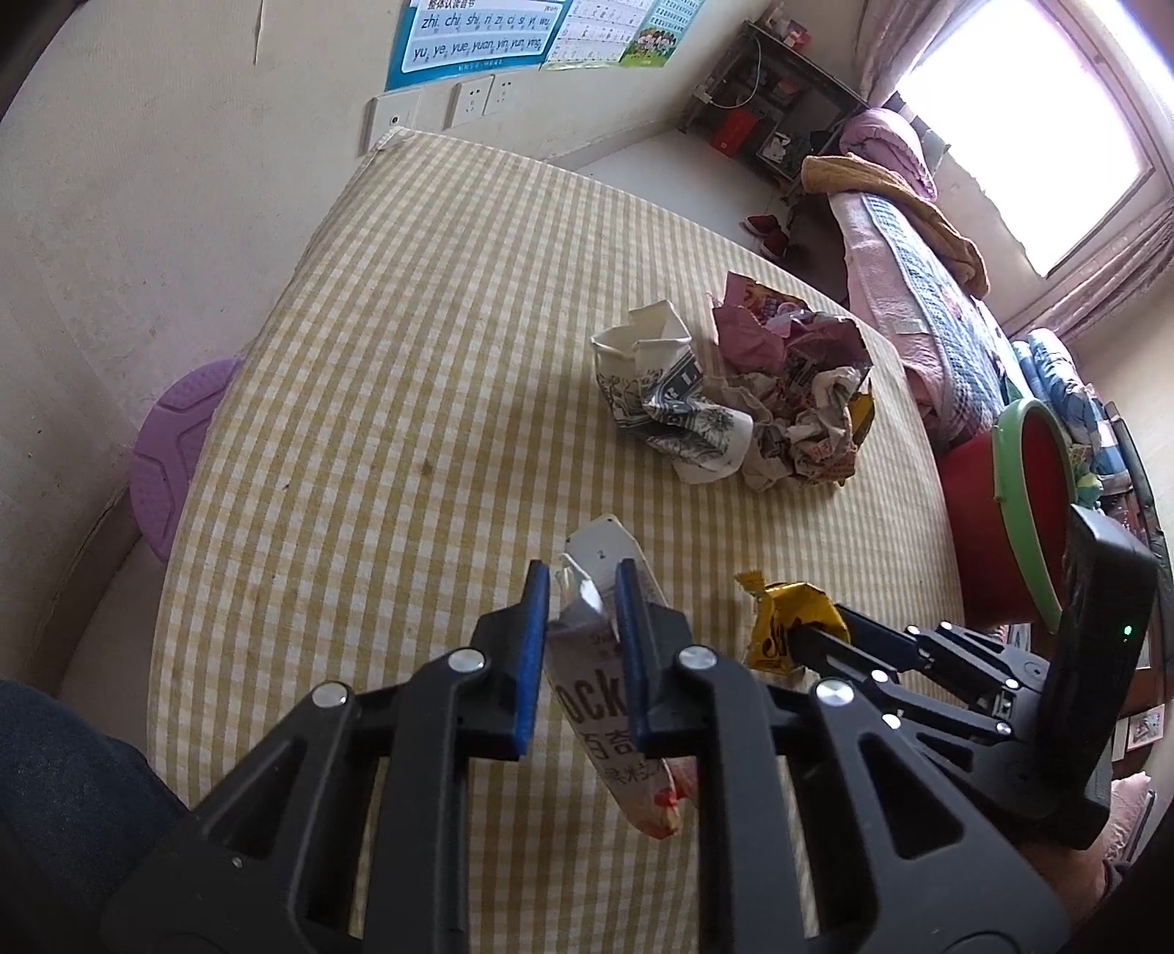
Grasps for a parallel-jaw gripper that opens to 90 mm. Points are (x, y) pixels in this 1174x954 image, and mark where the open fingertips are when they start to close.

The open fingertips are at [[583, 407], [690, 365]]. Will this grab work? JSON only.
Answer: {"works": true}

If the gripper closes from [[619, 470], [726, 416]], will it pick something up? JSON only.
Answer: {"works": true}

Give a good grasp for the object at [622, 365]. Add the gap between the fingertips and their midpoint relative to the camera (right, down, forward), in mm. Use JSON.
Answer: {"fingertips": [[591, 429], [692, 355]], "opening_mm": 84, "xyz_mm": [31, -35, 210]}

